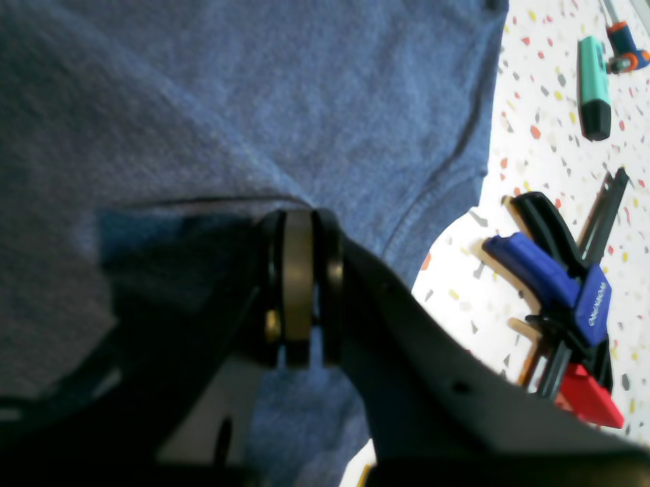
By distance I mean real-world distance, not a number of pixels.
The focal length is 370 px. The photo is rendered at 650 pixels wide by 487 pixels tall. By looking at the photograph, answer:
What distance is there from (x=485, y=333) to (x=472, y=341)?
0.013m

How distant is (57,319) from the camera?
0.346ft

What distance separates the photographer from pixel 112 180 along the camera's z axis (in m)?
0.109

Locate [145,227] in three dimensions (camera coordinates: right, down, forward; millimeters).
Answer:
(-57, -5, 115)

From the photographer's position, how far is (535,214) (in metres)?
0.276

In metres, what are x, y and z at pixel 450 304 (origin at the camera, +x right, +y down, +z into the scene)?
(0.078, 0.038, 0.235)

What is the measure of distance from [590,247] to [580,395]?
0.121 m

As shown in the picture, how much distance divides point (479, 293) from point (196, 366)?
226 millimetres

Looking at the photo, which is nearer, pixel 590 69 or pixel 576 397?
pixel 576 397

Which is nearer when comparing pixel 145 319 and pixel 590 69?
pixel 145 319

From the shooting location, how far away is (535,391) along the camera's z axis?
258mm

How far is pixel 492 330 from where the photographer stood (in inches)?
9.92

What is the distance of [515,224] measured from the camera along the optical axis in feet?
0.919

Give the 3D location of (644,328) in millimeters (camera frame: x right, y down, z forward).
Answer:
(304, 81, 365)

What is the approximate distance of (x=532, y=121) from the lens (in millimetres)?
311

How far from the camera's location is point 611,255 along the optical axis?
353 millimetres

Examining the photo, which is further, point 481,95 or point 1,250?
point 481,95

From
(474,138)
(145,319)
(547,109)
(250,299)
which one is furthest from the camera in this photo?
(547,109)

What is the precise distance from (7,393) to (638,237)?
0.503 meters

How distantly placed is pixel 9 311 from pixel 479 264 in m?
0.246

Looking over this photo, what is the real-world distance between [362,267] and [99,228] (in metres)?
0.081

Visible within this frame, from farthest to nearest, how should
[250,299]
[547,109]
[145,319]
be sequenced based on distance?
1. [547,109]
2. [145,319]
3. [250,299]

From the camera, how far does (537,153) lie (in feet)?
1.011
